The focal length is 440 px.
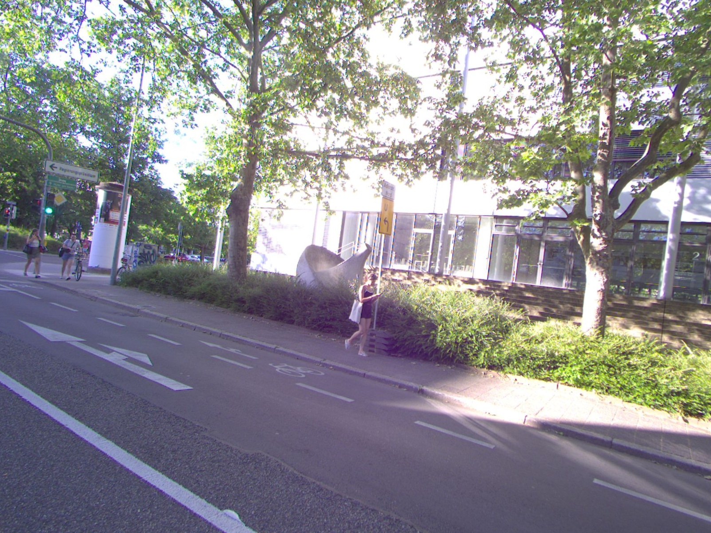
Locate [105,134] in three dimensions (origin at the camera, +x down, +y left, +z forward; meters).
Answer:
(-10.66, 20.97, 38.43)

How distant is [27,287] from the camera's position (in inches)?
546

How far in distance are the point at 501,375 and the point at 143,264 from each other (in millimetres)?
14538

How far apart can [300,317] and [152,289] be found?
692cm

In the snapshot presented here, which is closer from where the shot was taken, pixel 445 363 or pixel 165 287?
pixel 445 363

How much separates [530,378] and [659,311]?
8.49 metres

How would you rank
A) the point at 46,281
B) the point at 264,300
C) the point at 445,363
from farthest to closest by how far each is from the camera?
the point at 46,281
the point at 264,300
the point at 445,363

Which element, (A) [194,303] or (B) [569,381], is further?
(A) [194,303]

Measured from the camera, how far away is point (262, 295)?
1190cm

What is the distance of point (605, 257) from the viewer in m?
7.65

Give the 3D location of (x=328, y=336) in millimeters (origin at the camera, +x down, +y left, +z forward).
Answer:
(1604, 648, 10499)

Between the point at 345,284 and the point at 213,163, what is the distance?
863 cm

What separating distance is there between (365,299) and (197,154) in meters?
12.8

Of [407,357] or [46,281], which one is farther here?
[46,281]

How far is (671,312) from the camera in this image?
517 inches

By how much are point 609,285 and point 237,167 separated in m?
9.65

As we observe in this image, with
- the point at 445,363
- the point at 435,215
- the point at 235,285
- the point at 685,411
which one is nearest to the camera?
the point at 685,411

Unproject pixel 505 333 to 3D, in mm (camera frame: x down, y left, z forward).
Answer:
(1368, -3190, 9141)

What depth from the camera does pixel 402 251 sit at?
33.5 metres

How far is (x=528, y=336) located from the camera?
844 centimetres

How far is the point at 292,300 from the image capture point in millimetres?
11202

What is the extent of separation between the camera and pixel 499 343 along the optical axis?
8.46 meters

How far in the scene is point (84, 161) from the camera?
4630 cm
